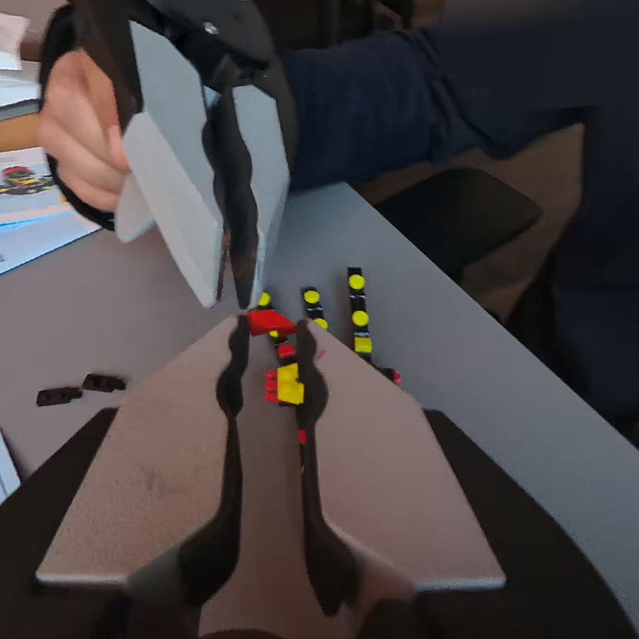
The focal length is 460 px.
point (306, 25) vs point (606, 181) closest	point (606, 181)
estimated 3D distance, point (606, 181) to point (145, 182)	26.1cm
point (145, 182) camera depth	15.1cm
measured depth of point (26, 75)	37.0cm
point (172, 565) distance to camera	6.1cm
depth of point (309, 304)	26.9cm
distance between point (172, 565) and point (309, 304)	21.3cm
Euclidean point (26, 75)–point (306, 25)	108.7cm
